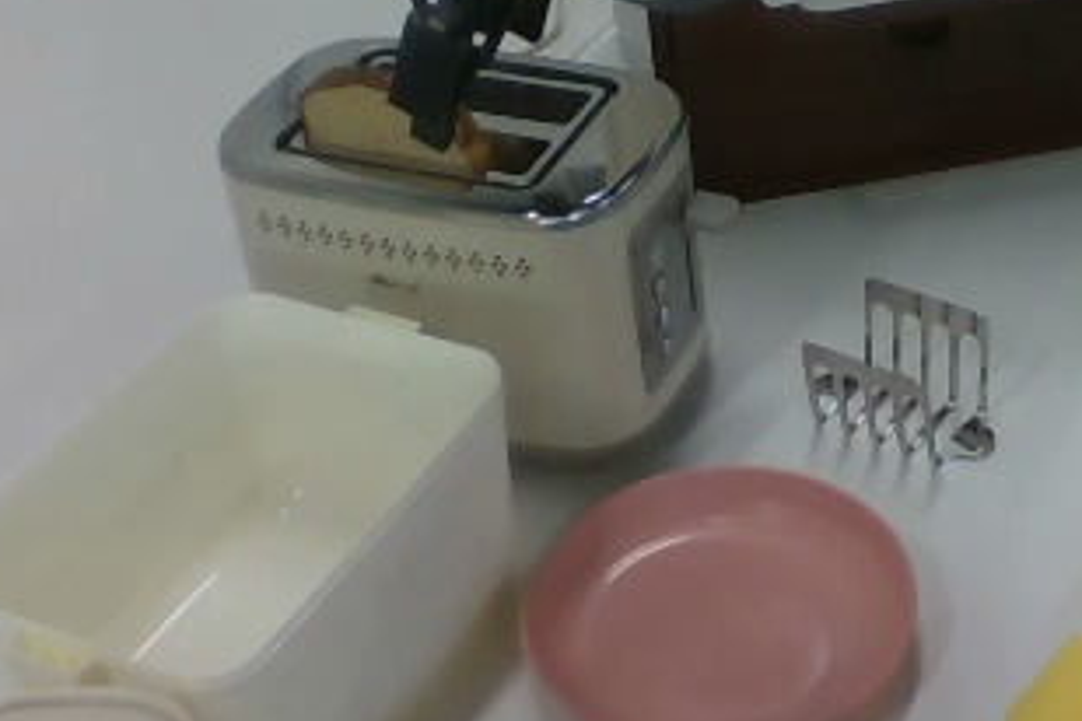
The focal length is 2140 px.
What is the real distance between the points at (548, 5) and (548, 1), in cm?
0.2
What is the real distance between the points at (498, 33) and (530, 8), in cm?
9.5
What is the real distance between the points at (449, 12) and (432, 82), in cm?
3.4
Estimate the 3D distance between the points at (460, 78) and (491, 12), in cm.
3.7
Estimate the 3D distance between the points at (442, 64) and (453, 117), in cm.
6.1
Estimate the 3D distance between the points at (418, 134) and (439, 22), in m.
0.090
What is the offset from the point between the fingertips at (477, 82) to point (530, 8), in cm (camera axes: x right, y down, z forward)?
2.6, -3.8, 1.3
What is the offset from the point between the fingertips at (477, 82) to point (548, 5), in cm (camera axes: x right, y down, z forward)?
3.5, -3.9, 0.5
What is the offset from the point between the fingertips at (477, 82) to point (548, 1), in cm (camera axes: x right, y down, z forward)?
3.5, -4.1, 0.3
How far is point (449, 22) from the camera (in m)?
0.972
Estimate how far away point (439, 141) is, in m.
1.046
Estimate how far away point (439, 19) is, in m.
0.971
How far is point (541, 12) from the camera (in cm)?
109.7
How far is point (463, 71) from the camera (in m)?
1.011
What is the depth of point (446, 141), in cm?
104.7
